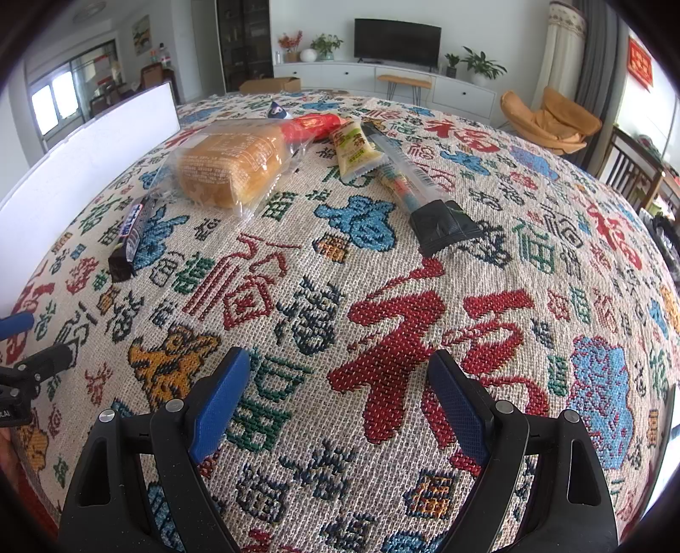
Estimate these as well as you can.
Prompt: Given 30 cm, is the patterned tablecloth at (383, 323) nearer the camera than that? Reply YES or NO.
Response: YES.

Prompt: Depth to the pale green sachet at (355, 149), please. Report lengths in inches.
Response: 8.3 in.

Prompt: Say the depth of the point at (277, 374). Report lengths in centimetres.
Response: 11.2 cm.

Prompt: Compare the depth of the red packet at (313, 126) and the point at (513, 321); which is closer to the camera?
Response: The point at (513, 321).

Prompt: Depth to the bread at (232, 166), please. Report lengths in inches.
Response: 5.9 in.

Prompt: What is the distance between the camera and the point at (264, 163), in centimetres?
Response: 16.7 cm.

